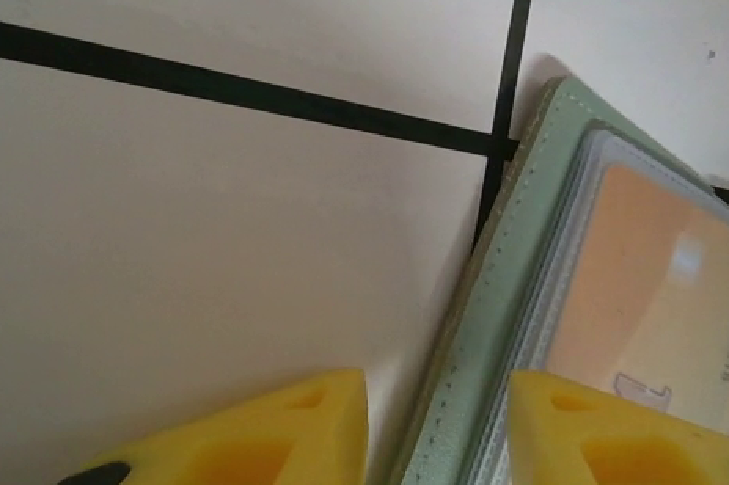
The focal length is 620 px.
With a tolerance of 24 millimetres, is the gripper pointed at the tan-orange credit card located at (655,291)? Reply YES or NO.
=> NO.
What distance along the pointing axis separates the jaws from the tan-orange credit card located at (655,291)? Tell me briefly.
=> Estimated 27 millimetres.
